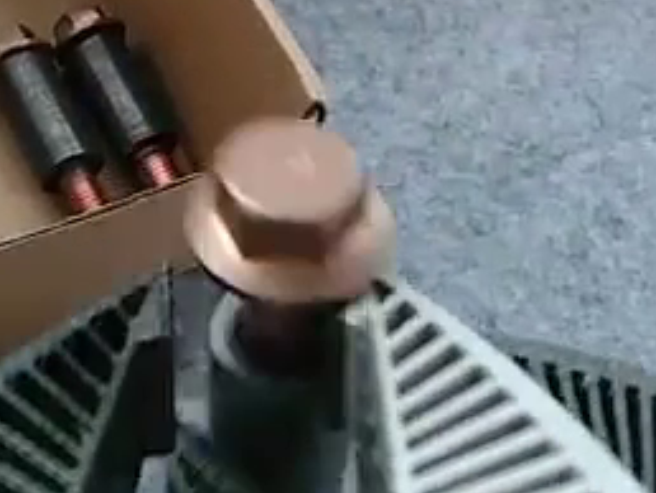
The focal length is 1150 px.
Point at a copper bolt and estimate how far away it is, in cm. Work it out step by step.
Pixel: (288, 219)
Opposite edges: (189, 212), (387, 212)
Apparent size = 387 - 189 = 198 px
Physical size: about 2.0 cm
Distance from the camera = focal length * physical size / apparent size = 1150 * 2.0 / 198 = 11.6 cm
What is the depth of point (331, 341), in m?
0.12
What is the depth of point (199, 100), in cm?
29.9
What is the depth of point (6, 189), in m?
0.30
